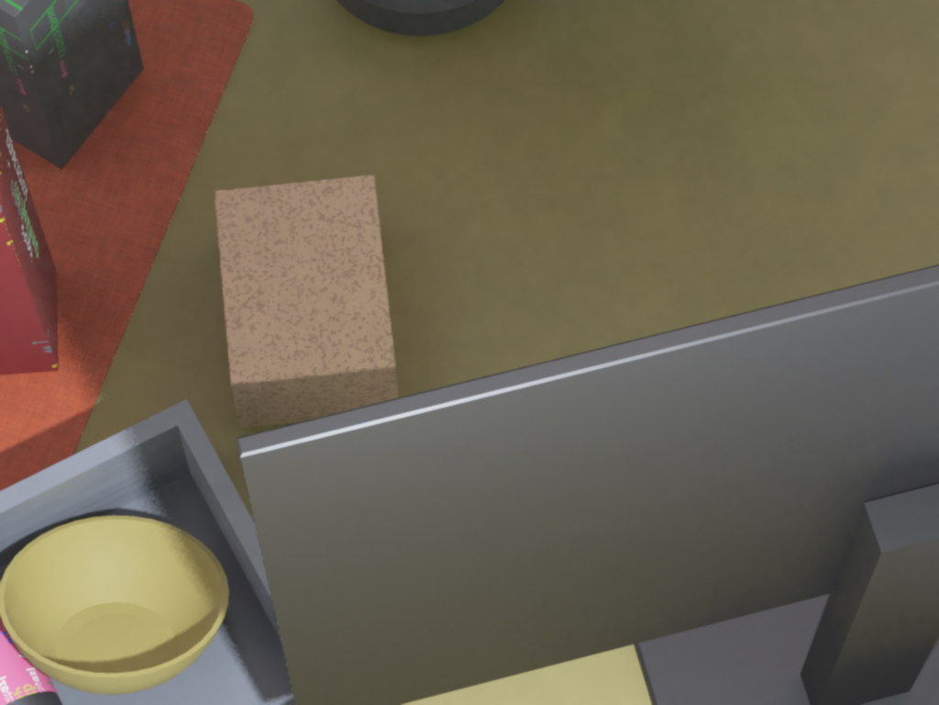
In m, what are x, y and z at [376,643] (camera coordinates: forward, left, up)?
(1.237, 0.043, -0.133)

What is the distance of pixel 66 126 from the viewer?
1588 mm

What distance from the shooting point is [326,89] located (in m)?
1.640

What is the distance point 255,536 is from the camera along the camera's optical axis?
1444 mm

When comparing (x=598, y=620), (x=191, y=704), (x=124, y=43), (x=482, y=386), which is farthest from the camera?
(x=124, y=43)

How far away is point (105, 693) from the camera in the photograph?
4.671 ft

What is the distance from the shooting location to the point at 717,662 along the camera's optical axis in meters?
1.485

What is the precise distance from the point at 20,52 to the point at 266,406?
239mm

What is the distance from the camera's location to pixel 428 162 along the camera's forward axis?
162.0cm

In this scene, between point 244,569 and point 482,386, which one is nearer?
point 482,386

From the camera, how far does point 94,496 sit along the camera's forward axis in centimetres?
149.6

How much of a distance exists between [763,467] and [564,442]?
0.417 ft

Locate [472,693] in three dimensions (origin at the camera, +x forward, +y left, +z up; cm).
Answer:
(148.8, -0.2, -18.8)

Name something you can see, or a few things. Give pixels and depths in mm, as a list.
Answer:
- bowl (114, 603): 1496 mm

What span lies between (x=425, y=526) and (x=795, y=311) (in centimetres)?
19.2

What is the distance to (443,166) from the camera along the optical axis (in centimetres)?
161.9

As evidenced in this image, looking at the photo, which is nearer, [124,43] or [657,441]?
[657,441]

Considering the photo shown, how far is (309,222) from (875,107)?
36.0 centimetres
